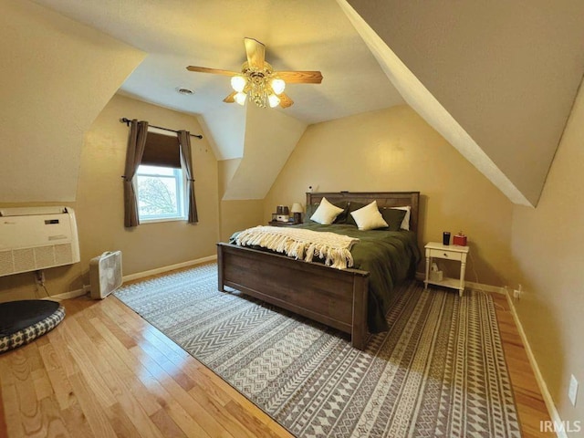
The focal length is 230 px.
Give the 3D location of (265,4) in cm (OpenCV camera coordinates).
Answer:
(-19, -154, 167)

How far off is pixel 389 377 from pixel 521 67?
6.38 ft

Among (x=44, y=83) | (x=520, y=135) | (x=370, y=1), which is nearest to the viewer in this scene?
(x=370, y=1)

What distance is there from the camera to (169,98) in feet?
10.8

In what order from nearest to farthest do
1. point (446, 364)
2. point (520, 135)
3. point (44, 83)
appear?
1. point (520, 135)
2. point (446, 364)
3. point (44, 83)

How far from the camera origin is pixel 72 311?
98.0 inches

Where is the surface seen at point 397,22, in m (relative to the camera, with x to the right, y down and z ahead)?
(0.50, -0.93, 1.10)

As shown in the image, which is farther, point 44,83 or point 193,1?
point 44,83

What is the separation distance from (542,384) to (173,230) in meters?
4.46

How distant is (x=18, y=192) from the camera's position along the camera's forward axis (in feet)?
8.08

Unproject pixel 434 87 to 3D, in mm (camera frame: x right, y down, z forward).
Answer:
(775, -715, 1258)

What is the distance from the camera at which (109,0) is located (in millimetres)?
1633

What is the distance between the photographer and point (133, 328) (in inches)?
85.5

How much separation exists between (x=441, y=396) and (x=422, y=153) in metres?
2.96

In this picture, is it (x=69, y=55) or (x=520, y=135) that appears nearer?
(x=520, y=135)

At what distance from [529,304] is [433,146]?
2.20 meters

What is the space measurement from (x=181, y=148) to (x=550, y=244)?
4.48 m

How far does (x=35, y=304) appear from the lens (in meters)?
2.32

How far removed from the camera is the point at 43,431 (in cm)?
121

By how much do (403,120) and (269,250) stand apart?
9.19 feet

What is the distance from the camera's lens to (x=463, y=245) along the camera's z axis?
2900mm

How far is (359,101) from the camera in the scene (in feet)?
11.0
